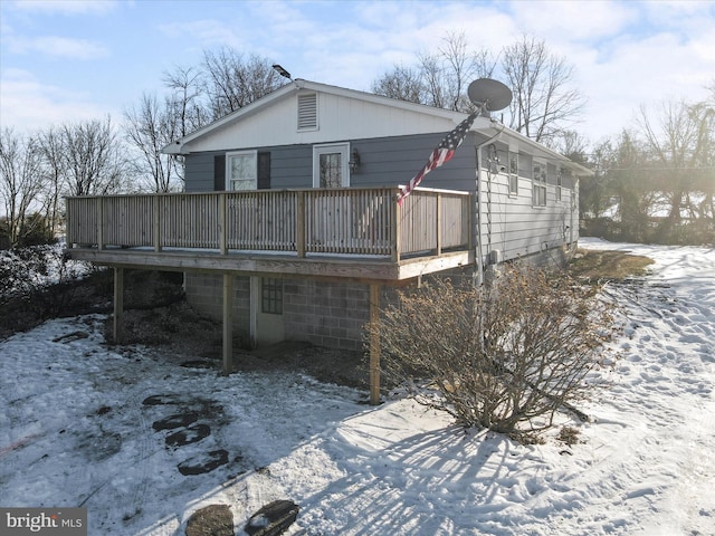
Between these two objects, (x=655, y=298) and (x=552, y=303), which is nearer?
(x=552, y=303)

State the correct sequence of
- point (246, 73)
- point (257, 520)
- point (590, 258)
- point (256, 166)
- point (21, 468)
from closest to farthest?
point (257, 520), point (21, 468), point (256, 166), point (590, 258), point (246, 73)

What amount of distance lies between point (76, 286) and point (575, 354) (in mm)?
12023

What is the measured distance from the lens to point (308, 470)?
5328 millimetres

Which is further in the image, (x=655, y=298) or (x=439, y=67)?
(x=439, y=67)

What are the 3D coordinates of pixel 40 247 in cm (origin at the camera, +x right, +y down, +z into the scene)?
(-988, -64, 1531)

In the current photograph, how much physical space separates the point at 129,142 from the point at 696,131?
96.8 feet

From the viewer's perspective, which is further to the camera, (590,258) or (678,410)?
(590,258)

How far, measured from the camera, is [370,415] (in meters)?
6.78

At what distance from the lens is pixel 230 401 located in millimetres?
7320

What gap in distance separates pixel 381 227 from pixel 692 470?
4541mm

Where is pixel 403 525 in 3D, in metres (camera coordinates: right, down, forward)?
(0.42, 2.33, 4.44)

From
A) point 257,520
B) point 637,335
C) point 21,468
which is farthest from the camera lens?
point 637,335

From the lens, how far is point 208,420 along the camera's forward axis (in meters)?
6.63

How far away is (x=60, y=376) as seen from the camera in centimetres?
810

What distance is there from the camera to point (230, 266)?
327 inches

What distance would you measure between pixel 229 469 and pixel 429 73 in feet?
101

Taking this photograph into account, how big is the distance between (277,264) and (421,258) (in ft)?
7.41

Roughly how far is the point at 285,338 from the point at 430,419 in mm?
4851

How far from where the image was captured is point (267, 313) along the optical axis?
11.2 m

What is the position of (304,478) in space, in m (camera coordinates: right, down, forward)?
(-0.56, 2.22, 5.19)

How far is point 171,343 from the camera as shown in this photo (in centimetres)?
1056

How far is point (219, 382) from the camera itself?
8.24 meters
